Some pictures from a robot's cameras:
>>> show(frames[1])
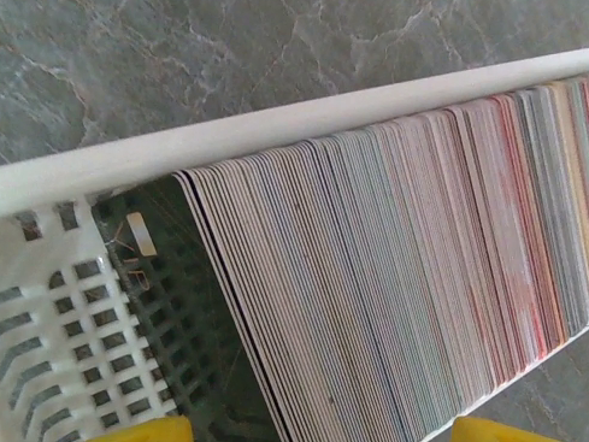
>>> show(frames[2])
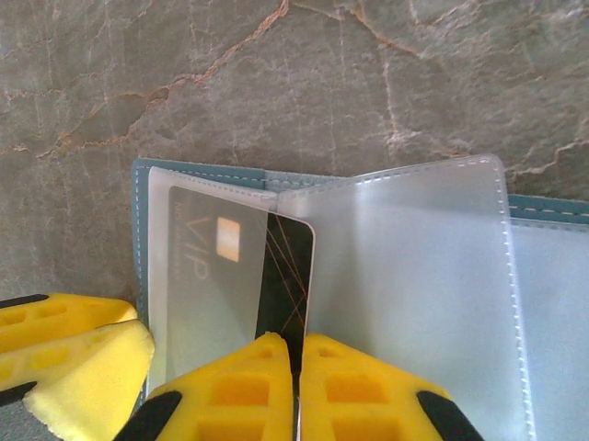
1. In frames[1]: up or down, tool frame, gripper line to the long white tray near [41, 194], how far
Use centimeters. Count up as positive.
4.4
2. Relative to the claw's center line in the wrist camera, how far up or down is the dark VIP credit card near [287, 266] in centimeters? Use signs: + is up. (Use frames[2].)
2.4
